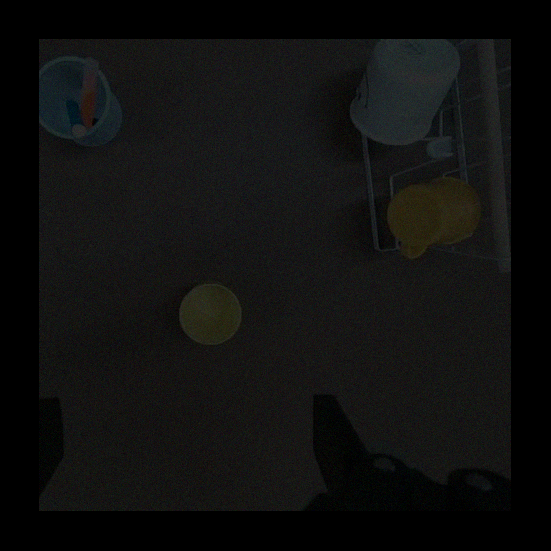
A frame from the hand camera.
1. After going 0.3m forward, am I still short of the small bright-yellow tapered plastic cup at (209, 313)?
yes
